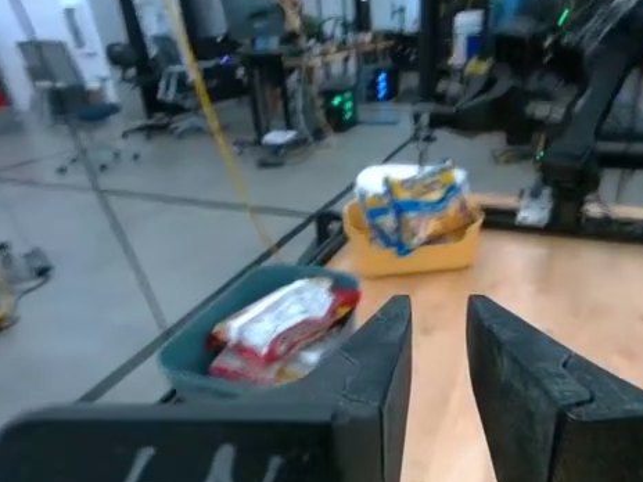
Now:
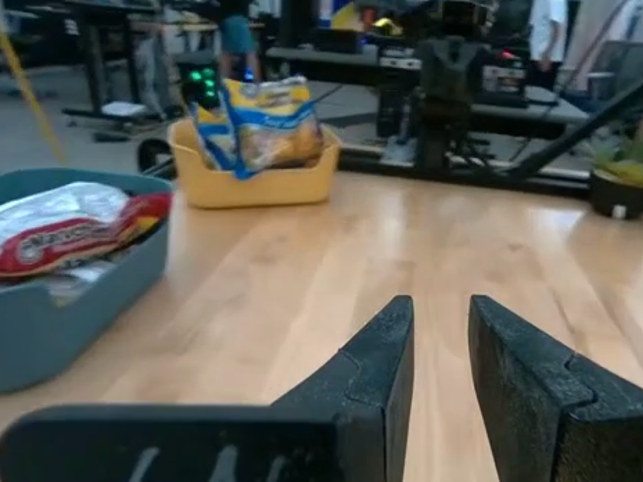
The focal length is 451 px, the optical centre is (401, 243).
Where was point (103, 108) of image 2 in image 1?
[264, 138]
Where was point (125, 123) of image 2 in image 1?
[281, 150]
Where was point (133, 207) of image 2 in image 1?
[335, 304]
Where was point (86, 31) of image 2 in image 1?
[251, 73]
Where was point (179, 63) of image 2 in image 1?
[323, 90]
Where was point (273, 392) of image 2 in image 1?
[443, 457]
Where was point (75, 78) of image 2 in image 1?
[241, 109]
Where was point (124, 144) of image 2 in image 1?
[279, 170]
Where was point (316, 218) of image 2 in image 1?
[462, 284]
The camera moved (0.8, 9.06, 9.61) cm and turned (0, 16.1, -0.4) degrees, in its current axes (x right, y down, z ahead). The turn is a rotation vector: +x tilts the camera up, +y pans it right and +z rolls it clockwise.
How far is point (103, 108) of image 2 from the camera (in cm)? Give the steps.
Match in image 1: (264, 138)
Lens distortion: small
With the camera's turn undone = (264, 138) rotated by (0, -16.1, 0.4) degrees = (109, 122)
Shift in y = 122 - 108 = 14 px
Pixels from centre = 122 - 243 = -121 px
Depth = (focal length * move down - pixels from centre * move ahead) / shift = (451 * 9.06 - (-121) * 9.61) / 14 = (4086.06 - (-1162.81)) / 14 = 5248.87 / 14 = 374.9 cm
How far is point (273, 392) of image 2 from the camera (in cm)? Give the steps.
Match in image 1: (443, 457)
Lens distortion: small
With the camera's turn undone = (443, 457) rotated by (0, -16.1, 0.4) degrees = (314, 460)
Shift in y = 460 - 392 = 68 px
Pixels from centre = 460 - 243 = 217 px
Depth = (focal length * move down - pixels from centre * move ahead) / shift = (451 * 9.06 - 217 * 9.61) / 68 = (4086.06 - 2085.37) / 68 = 2000.69 / 68 = 29.4 cm
